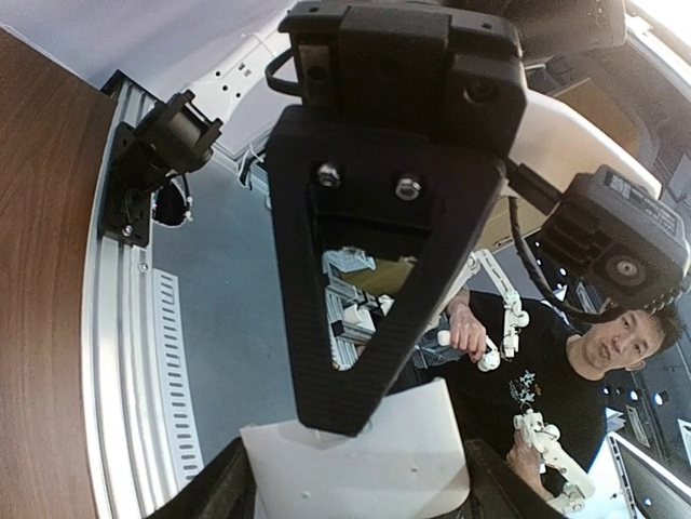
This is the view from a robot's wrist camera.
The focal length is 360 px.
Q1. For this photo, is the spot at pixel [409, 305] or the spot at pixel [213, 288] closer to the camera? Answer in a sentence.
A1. The spot at pixel [409, 305] is nearer.

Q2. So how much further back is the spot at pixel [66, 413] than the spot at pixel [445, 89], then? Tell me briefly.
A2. Roughly 14.6 cm.

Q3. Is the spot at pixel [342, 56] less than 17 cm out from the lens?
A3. Yes

